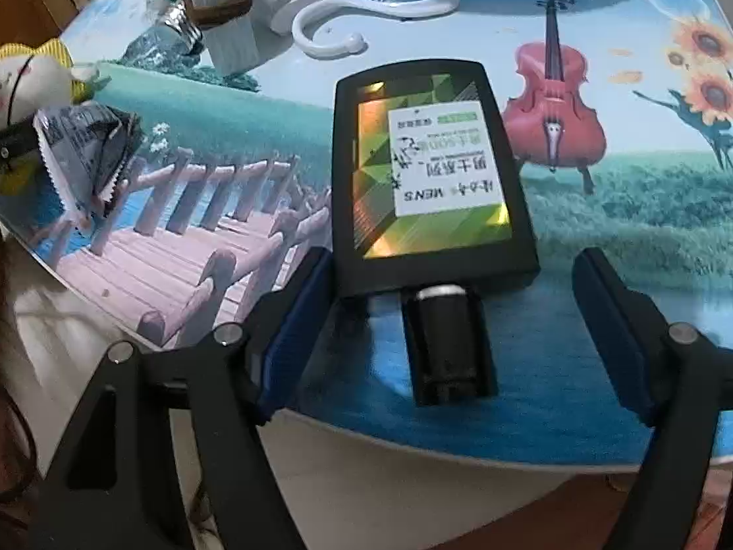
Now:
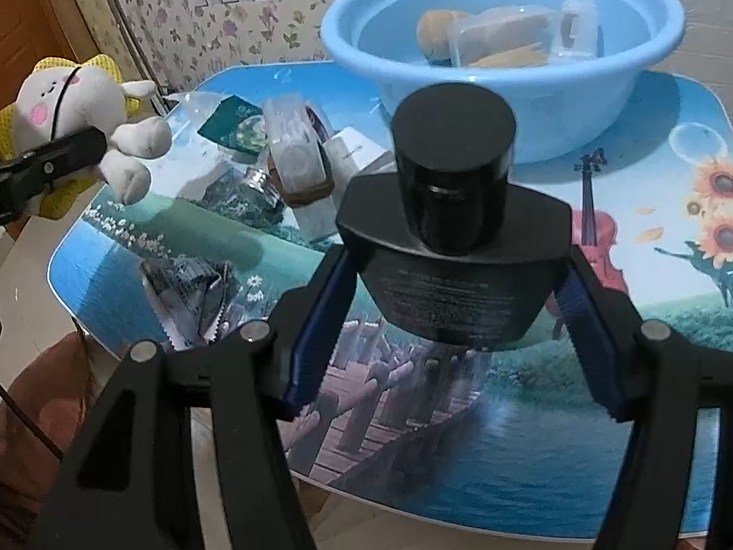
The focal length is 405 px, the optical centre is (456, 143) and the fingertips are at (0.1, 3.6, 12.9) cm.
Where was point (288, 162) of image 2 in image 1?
out of view
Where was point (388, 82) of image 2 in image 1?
out of view
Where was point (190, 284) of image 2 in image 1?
[86, 131]
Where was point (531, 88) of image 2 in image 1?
out of view
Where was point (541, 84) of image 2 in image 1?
out of view
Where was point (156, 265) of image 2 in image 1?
[52, 114]
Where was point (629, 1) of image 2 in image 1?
out of view
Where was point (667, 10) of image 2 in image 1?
out of view
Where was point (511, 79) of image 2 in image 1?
out of view
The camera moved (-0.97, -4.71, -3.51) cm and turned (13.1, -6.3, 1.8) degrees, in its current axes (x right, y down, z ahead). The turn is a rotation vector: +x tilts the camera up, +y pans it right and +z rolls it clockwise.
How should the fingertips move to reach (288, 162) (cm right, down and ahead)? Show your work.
Match in image 1: out of view, so can't triangulate
Depth ≈ 19.7 cm
Right of the camera ≈ -8.7 cm
Down from the camera ≈ 1.0 cm
Offset = (right, down, depth) - fingertips = (-8.7, 1.0, 19.7) - (0.1, 3.6, 12.9) = (-8.8, -2.6, 6.8) cm
Between the fingers? no
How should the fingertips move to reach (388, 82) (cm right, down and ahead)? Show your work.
Match in image 1: out of view, so can't triangulate
Depth ≈ 19.7 cm
Right of the camera = (x - centre x) · depth / focal length = (388 - 456) · 19.7 / 405 = -3.3 cm
Down from the camera = (y - centre y) · depth / focal length = (82 - 143) · 19.7 / 405 = -3.0 cm
Offset = (right, down, depth) - fingertips = (-3.3, -3.0, 19.7) - (0.1, 3.6, 12.9) = (-3.4, -6.6, 6.8) cm
Between the fingers? no
